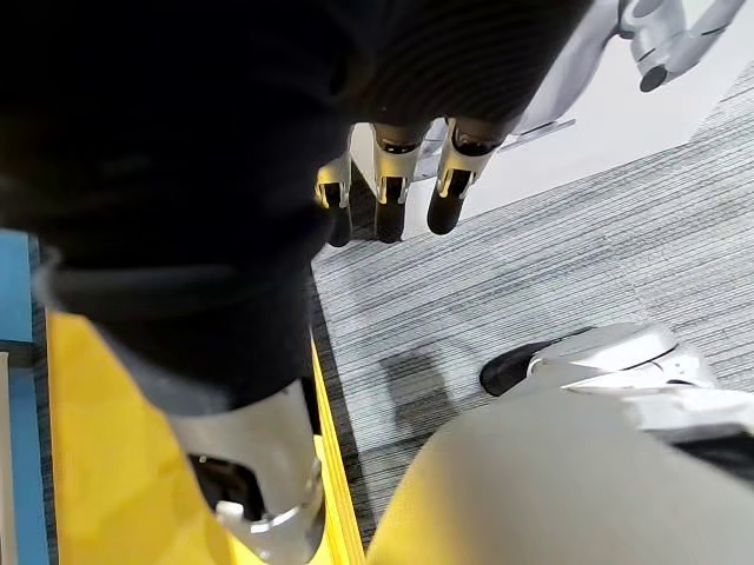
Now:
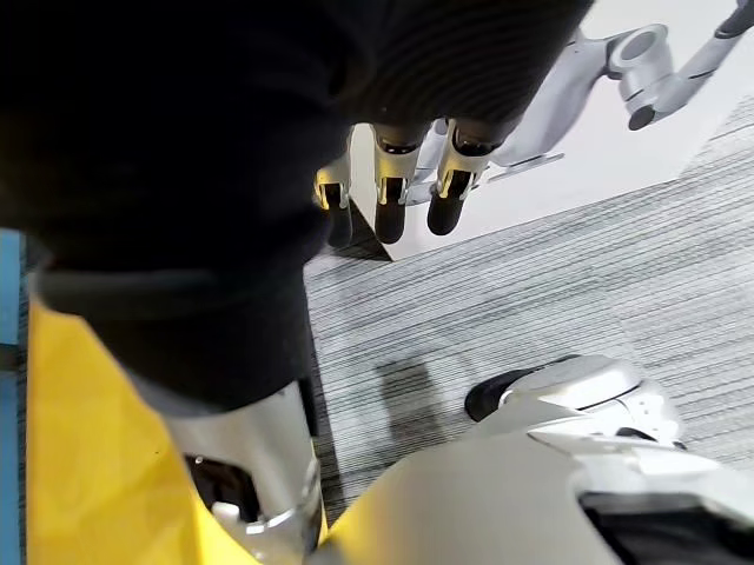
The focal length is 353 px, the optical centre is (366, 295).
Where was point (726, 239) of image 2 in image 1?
[739, 201]
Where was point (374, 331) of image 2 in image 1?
[385, 312]
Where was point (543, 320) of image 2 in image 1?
[557, 292]
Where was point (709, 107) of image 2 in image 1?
[720, 66]
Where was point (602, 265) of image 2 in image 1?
[615, 233]
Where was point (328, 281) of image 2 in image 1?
[337, 265]
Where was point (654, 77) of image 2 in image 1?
[666, 35]
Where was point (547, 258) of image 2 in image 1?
[558, 229]
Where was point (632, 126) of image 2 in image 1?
[643, 88]
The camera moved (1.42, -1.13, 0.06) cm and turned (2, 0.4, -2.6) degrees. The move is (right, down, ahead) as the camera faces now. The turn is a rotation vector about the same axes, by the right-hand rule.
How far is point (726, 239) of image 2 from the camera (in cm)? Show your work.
Match in image 1: (739, 201)
Lens distortion: too large to triangulate
Depth ~ 47.4 cm
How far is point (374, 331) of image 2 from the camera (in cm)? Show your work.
Match in image 1: (385, 312)
Lens distortion: small
With the camera's turn undone = (385, 312) rotated by (-2, -0.4, 2.6) degrees = (381, 325)
Disparity in x = 381 - 374 = 7 px, too small to triangulate
Depth ~ 61.8 cm
